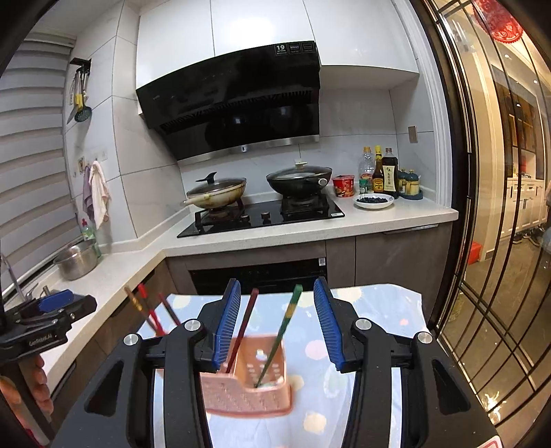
1. Tell me how far into the scene pixel column 151, row 373 sits, measured from the camera. (in centimetres)
6 centimetres.
2. Is it the case that pixel column 178, row 214 is closer to the camera than pixel column 238, row 187? True or false?
False.
3. How far is it from pixel column 178, row 214 over to pixel column 395, row 116? (in centimetres)
151 centimetres.
4. So how far away from us is pixel column 395, row 116 in this picture? (in centimetres)
107 centimetres.
5. the depth at pixel column 314, row 146? (in centimetres)
120 centimetres.
6. Does pixel column 304, row 385 sit beyond the 64 centimetres mark from the camera? True or false?
False.
7. From the viewpoint of this shot, is pixel column 224, row 146 under 50 centimetres away? True or false?
False.
